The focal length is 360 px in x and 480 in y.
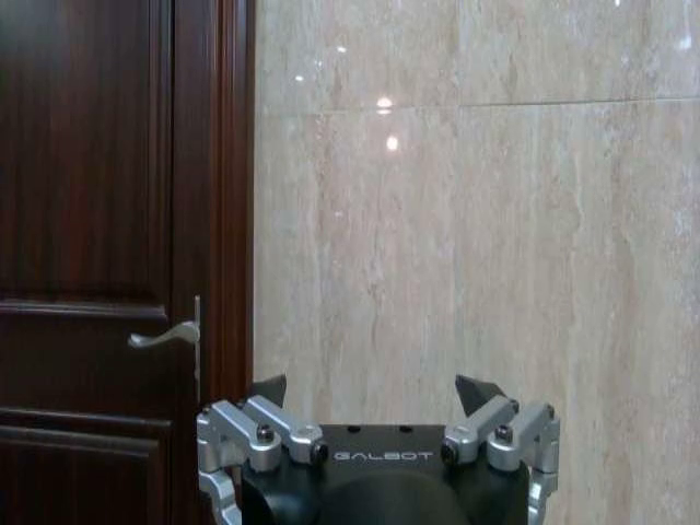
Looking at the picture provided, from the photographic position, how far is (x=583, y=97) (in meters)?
0.389

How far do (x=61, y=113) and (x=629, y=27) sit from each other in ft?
2.710

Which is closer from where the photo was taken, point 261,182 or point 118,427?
point 261,182

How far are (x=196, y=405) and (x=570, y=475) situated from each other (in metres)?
0.523

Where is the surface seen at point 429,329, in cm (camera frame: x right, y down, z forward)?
(9.0, 5.5, 41.5)

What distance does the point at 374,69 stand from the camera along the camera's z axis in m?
0.424

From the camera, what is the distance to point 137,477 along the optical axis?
0.582 m

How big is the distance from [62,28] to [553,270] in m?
0.806

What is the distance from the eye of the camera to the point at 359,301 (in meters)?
0.427

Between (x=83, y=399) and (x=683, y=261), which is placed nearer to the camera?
(x=683, y=261)

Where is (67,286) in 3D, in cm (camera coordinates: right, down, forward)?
(-48.7, 2.4, 60.3)

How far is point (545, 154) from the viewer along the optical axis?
1.298ft

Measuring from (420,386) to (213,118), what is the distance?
1.160ft

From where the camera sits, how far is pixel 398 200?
0.420 metres

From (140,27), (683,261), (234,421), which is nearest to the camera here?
(234,421)

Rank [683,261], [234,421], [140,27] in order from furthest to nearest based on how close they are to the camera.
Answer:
[140,27]
[683,261]
[234,421]

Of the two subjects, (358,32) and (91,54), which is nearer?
(358,32)

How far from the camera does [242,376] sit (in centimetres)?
42.7

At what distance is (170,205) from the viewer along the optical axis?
22.49 inches

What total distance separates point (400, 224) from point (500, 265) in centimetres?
11.8

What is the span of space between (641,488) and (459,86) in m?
0.388

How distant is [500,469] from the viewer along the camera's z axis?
0.124 metres

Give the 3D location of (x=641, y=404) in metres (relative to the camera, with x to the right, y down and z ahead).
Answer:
(0.315, 0.112, 0.382)
